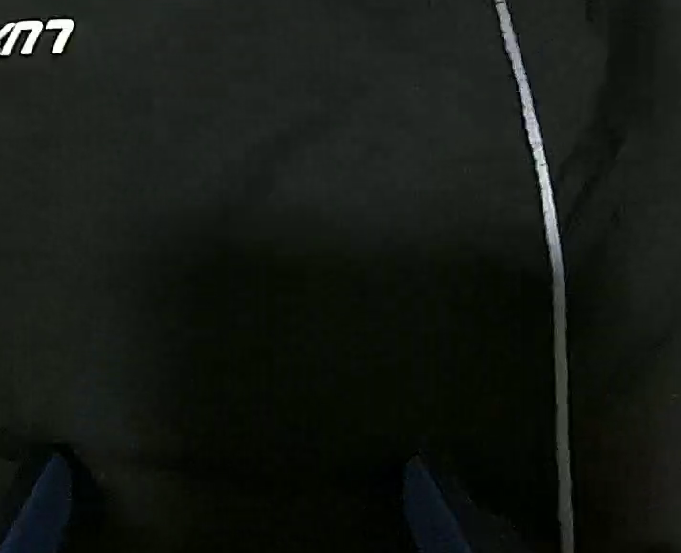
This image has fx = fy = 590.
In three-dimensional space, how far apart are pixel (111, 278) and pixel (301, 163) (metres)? 0.045 metres.
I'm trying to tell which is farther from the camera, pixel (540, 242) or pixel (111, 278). Pixel (540, 242).
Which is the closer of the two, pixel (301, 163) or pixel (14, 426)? Pixel (14, 426).
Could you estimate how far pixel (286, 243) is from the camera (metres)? 0.116 metres.
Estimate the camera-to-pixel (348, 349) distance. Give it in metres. 0.113 metres.
